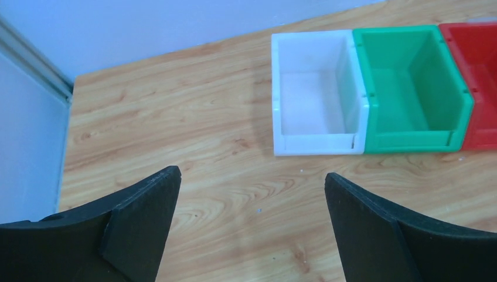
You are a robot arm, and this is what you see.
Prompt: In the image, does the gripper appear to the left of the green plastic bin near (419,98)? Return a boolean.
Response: true

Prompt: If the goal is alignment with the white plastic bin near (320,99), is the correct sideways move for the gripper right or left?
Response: right

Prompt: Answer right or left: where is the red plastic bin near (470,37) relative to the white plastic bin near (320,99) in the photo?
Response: right

